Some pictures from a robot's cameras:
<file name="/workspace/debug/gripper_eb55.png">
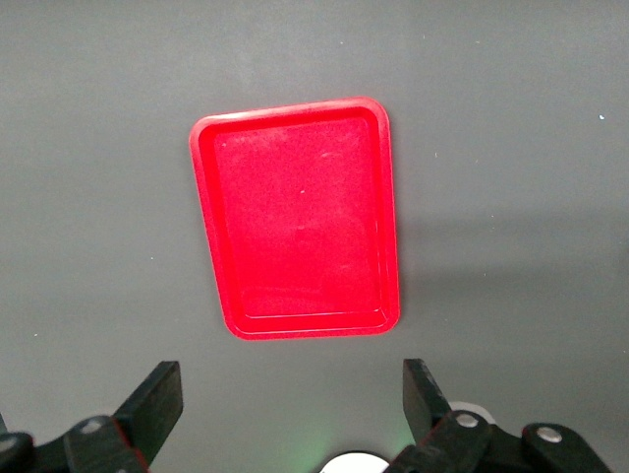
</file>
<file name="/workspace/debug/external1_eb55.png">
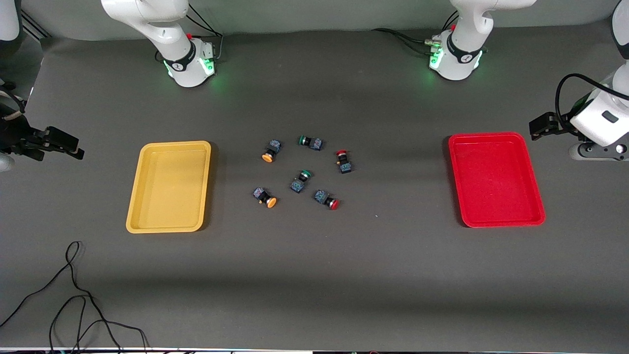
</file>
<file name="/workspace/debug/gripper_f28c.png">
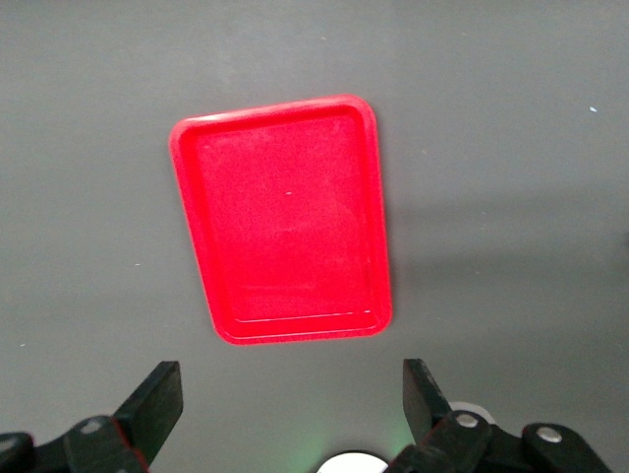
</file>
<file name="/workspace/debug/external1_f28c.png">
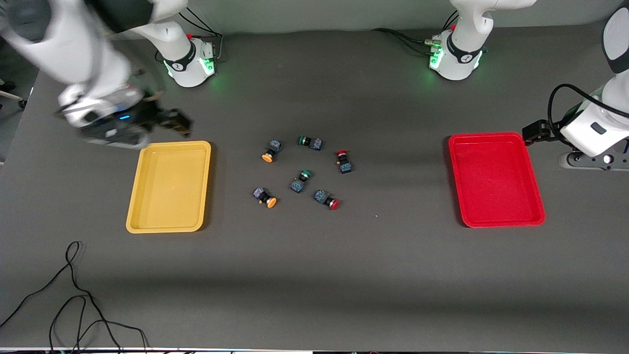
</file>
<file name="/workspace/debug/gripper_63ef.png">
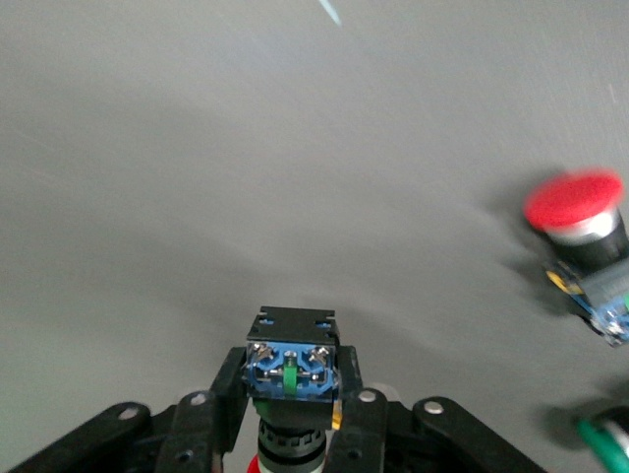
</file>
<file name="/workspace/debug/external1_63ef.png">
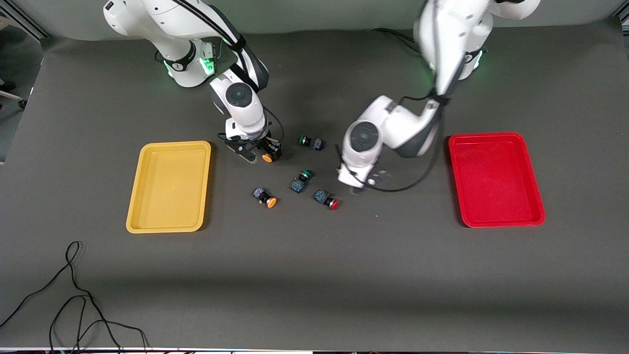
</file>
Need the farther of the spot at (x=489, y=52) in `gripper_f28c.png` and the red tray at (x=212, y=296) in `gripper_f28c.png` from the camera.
The red tray at (x=212, y=296) in `gripper_f28c.png` is more distant.
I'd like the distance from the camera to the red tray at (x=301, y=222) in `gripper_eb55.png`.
0.549 m or so.
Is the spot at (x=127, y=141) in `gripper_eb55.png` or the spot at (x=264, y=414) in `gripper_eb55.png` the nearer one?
Going with the spot at (x=127, y=141) in `gripper_eb55.png`.
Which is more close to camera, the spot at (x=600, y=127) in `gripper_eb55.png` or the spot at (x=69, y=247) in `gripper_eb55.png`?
The spot at (x=600, y=127) in `gripper_eb55.png` is nearer the lens.
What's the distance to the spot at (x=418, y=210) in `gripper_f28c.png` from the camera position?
I'd estimate 0.515 m.
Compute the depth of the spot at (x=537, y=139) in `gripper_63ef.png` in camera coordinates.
It's about 0.179 m away.
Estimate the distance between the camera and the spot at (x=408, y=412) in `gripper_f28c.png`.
Approximately 0.145 m.
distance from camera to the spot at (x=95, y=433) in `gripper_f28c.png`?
Its depth is about 0.102 m.
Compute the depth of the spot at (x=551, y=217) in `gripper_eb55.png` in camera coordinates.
I'd say 0.515 m.
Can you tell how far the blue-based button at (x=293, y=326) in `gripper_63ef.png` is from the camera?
0.149 m, roughly.
